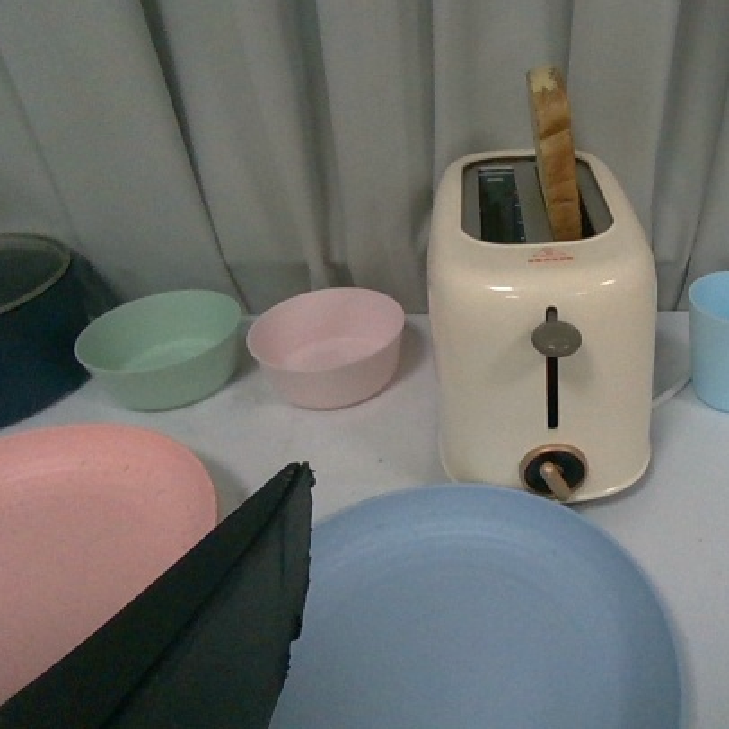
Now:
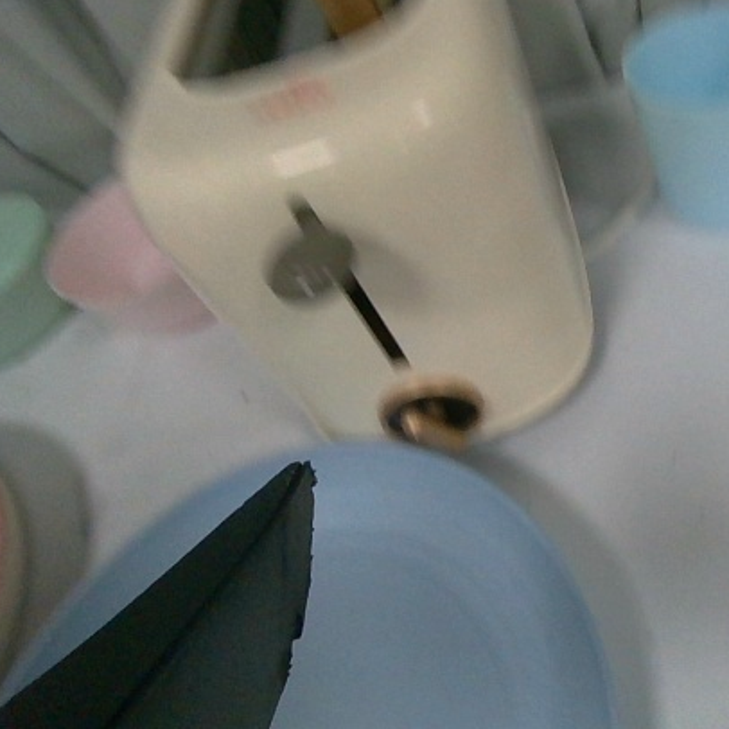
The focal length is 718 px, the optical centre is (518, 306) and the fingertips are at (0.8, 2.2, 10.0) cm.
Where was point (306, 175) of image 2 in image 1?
[557, 295]
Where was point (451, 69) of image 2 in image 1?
[635, 262]
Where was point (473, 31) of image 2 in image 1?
[642, 247]
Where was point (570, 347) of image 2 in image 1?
[641, 454]
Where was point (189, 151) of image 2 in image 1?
[487, 269]
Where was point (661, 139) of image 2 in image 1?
[707, 342]
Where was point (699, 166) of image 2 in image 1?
[728, 364]
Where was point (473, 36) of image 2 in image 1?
[642, 250]
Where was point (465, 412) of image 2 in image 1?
[575, 476]
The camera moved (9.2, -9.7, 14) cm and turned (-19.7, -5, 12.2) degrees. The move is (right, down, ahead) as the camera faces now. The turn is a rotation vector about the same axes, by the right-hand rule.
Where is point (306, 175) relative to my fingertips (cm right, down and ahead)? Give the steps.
In image 1: (557, 295)
Lens distortion: small
Without the rotation = (557, 295) rotated by (19.7, 5, -12.2) degrees = (594, 21)
Disparity in x = 594 − 306 = 288 px
Pixels from centre = 594 − 518 = 76 px
Depth = (focal length × move right − pixels from centre × move ahead) / disparity = (718 × 9.2 − 76 × 14) / 288 = (6605.6 − 1064) / 288 = 5541.6 / 288 = 19.2 cm
Right of the camera = (x − centre x) × depth / focal length = (306 − 518) × 19.2 / 718 = -5.7 cm
Down from the camera = (y − centre y) × depth / focal length = (175 − 306) × 19.2 / 718 = -3.5 cm
Offset = (right, down, depth) − fingertips = (-5.7, -3.5, 19.2) − (0.8, 2.2, 10.0) = (-6.5, -5.7, 9.2) cm
Is that point where the fingertips would close? no
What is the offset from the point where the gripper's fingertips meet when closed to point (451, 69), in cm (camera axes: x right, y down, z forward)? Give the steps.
In image 1: (635, 262)
Lens distortion: small
Without the rotation = (635, 262) rotated by (19.7, 5, -12.2) degrees = (673, -38)
Disparity in x = 673 − 451 = 222 px
Pixels from centre = 673 − 518 = 155 px
Depth = (focal length × move right − pixels from centre × move ahead) / disparity = (718 × 9.2 − 155 × 14) / 222 = (6605.6 − 2170) / 222 = 4435.6 / 222 = 20.0 cm
Right of the camera = (x − centre x) × depth / focal length = (451 − 518) × 20.0 / 718 = -1.9 cm
Down from the camera = (y − centre y) × depth / focal length = (69 − 306) × 20.0 / 718 = -6.6 cm
Offset = (right, down, depth) − fingertips = (-1.9, -6.6, 20.0) − (0.8, 2.2, 10.0) = (-2.7, -8.8, 10.0) cm
Is that point where the fingertips would close? no
